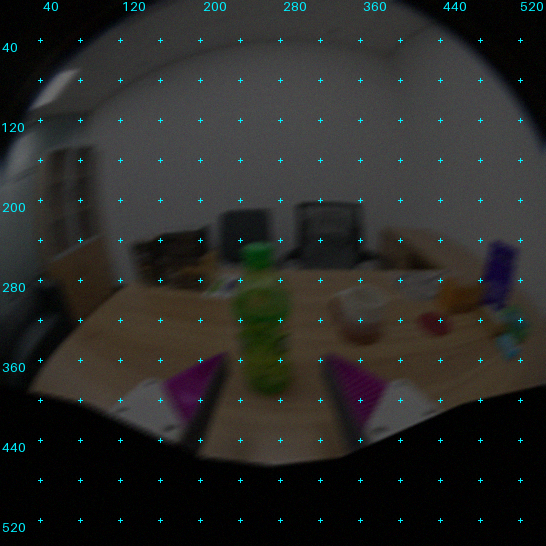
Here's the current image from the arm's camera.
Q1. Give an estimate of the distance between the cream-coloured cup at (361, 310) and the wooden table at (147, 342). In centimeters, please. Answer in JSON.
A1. {"value_cm": 40.4}

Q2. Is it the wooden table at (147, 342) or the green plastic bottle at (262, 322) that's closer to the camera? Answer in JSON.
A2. {"value": "green plastic bottle"}

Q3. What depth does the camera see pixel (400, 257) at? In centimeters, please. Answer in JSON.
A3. {"value_cm": 100.4}

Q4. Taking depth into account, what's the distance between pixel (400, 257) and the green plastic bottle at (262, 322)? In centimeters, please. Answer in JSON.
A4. {"value_cm": 106.4}

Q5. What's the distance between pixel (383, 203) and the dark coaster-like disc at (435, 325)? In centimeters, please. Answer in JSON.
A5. {"value_cm": 143.6}

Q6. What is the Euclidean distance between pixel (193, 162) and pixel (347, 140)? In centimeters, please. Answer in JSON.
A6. {"value_cm": 125.1}

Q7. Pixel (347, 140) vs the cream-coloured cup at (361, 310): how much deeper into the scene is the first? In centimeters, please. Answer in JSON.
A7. {"value_cm": 102.6}

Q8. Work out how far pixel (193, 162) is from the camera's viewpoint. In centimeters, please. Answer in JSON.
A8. {"value_cm": 151.6}

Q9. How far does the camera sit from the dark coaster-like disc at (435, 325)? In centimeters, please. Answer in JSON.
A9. {"value_cm": 34.5}

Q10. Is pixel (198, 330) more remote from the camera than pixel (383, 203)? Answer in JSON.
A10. {"value": false}

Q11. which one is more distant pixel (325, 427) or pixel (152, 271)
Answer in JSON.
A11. {"value": "pixel (152, 271)"}

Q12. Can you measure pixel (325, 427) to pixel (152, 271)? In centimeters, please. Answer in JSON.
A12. {"value_cm": 58.9}

